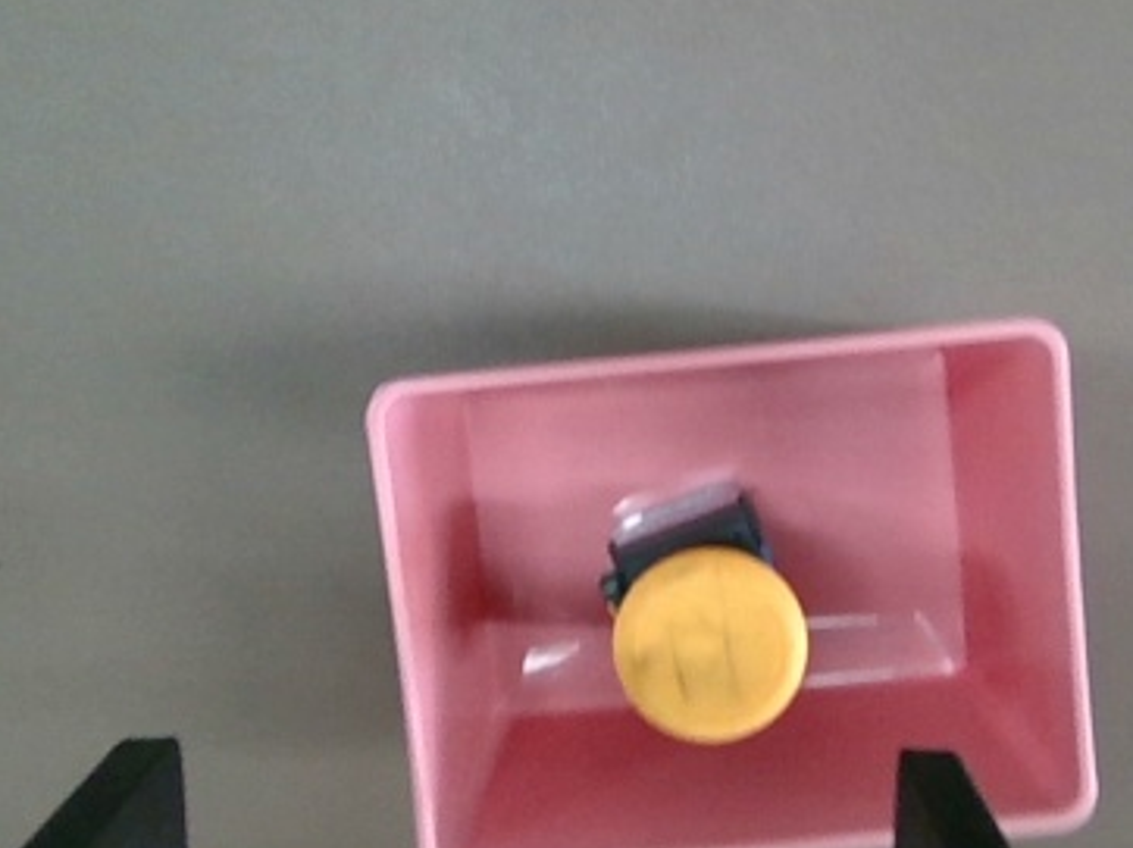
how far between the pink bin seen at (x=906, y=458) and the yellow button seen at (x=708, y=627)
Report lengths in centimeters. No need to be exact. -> 10
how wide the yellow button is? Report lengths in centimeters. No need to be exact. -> 4
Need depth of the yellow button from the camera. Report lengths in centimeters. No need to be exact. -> 24
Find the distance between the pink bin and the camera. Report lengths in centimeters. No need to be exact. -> 32
